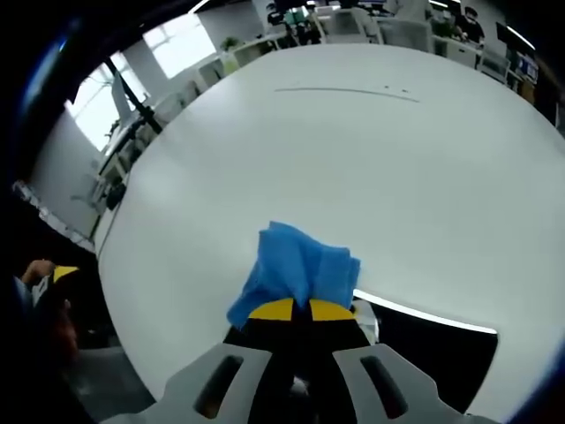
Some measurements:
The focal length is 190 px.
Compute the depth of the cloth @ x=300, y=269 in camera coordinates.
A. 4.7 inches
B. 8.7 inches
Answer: A.
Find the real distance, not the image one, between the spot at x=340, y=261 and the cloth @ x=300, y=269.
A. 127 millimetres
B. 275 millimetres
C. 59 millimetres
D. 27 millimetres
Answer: D.
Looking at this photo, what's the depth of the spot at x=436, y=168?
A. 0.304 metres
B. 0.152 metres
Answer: B.
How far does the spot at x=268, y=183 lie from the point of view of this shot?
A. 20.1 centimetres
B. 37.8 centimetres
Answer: A.
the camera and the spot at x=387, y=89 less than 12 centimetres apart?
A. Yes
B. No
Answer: B.
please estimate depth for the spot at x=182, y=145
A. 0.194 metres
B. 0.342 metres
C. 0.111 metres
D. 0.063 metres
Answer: B.
